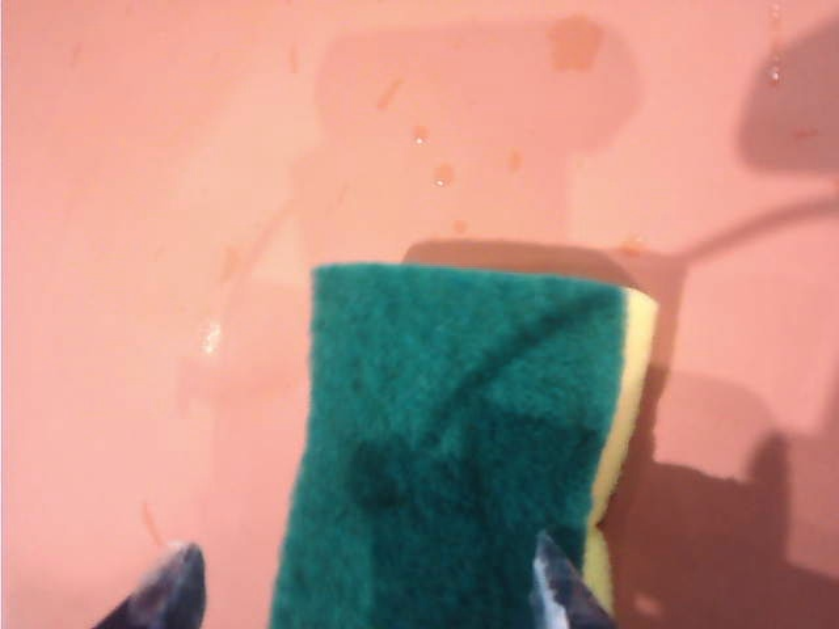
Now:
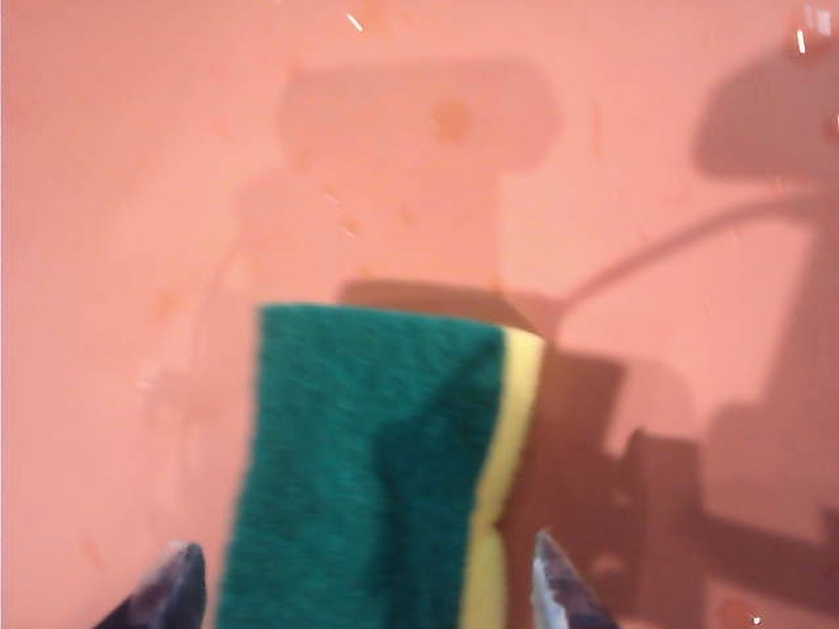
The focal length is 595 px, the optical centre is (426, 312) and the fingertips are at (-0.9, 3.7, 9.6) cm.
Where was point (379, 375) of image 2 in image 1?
[464, 345]
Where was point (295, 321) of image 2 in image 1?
[360, 285]
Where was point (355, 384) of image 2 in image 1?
[435, 356]
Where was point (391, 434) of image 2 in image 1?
[480, 416]
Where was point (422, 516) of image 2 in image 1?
[519, 515]
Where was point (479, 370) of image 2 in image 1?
[588, 339]
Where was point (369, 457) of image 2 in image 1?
[453, 444]
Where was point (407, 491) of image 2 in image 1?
[500, 484]
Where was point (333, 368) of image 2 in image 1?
[407, 338]
